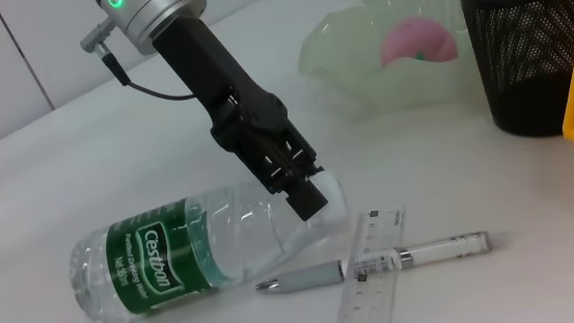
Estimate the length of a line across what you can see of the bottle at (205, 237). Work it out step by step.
Physical span ≈ 6.2 cm
Opposite edges: (191, 196), (224, 289)
Span in pixels = √((224 - 191)² + (289 - 196)²) = 99 px
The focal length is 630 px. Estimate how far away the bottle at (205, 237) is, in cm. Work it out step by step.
Depth = focal length · physical span / span in pixels = 630 · 6.2 / 99 = 39.5 cm
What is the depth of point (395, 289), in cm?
35.0
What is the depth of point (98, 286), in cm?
39.0
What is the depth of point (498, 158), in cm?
42.6
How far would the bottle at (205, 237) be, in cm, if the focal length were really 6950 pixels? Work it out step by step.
Depth = focal length · physical span / span in pixels = 6950 · 6.2 / 99 = 435.3 cm
